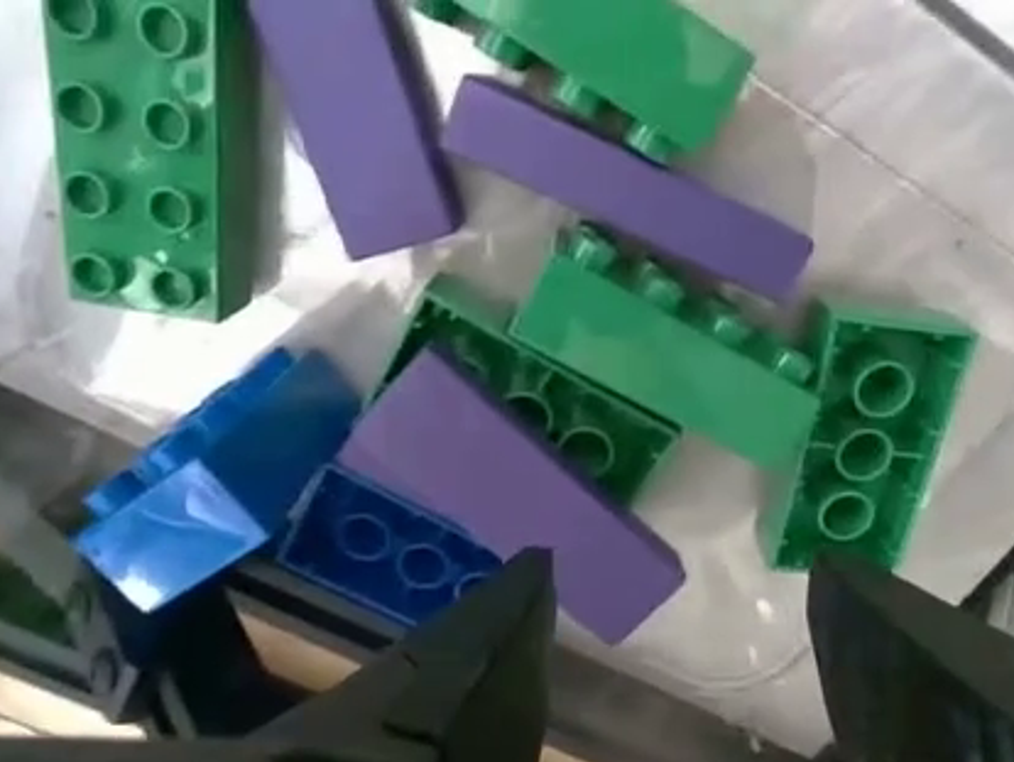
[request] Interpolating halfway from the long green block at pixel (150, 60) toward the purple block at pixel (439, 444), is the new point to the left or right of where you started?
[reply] Right.
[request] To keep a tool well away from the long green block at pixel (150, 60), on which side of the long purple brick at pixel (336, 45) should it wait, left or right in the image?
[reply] Right.
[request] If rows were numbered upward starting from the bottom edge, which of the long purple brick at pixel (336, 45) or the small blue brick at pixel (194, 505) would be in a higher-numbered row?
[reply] The long purple brick.
